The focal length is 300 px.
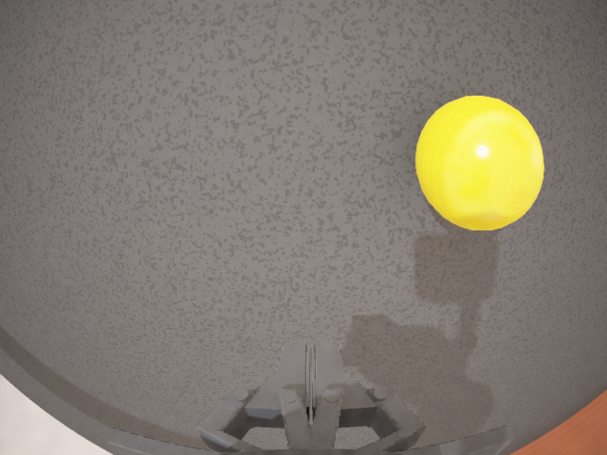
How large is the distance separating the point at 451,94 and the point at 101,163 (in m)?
0.19

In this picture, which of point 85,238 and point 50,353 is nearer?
point 85,238

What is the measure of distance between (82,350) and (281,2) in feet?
1.03

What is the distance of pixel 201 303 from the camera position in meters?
0.18

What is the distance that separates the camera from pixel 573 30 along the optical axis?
0.308 ft

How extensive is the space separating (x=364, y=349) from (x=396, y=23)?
20.1cm

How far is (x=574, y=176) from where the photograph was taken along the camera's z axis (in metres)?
0.14

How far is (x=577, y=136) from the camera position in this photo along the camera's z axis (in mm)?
124

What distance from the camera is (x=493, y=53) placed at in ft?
0.36

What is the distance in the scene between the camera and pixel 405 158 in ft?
0.45

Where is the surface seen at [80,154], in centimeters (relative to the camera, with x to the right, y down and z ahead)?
(-12.6, -4.2, 13.1)

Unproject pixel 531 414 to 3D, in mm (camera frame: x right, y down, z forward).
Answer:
(373, 306, 312)

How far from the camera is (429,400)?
24.2 centimetres

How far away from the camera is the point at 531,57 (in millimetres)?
107

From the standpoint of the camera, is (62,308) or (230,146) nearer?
(230,146)

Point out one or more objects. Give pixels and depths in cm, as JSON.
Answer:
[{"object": "ball", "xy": [479, 163], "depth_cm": 8.5}]

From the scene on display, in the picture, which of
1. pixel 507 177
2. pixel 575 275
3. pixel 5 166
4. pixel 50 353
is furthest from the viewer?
pixel 50 353

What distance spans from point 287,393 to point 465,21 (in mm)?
172
